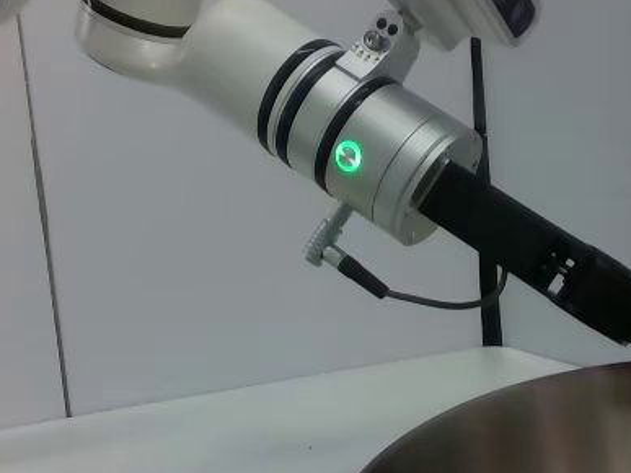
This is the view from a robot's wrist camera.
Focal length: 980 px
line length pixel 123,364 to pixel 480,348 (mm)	328
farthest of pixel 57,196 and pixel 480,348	pixel 480,348
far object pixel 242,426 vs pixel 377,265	pixel 377,265
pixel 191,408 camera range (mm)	797
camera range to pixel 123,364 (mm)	810
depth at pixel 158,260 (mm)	812
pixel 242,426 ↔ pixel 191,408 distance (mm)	71
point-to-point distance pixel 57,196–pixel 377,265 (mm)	280
